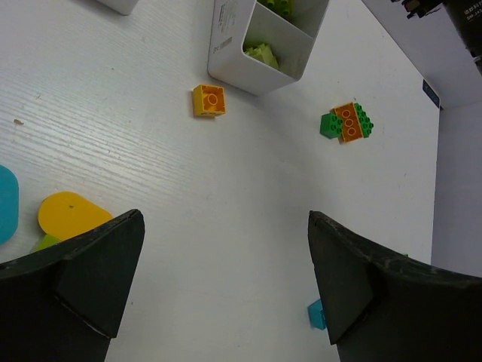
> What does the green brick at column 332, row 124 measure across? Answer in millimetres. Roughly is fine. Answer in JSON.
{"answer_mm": 38}
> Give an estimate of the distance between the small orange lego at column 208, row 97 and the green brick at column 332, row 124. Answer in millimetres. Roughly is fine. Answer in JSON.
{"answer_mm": 238}
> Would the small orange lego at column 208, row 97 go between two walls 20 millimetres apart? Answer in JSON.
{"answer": false}
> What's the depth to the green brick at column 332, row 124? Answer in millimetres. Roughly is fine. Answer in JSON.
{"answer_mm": 484}
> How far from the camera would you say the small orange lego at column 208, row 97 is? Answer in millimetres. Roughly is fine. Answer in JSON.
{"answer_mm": 343}
